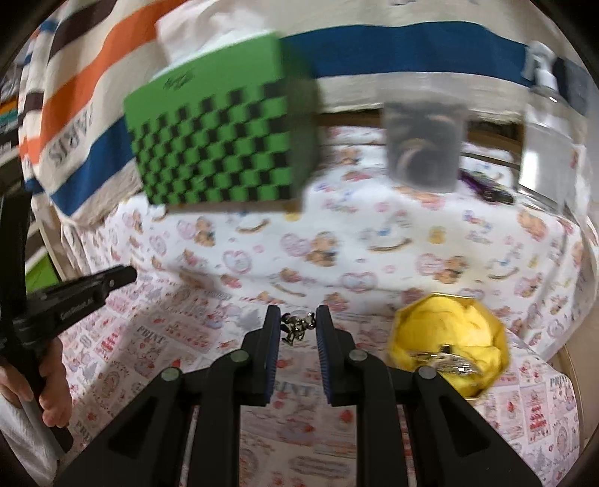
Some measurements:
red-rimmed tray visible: no
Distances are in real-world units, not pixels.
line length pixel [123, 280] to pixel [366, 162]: 0.297 meters
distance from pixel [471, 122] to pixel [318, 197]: 0.309 meters
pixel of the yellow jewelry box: [452, 343]
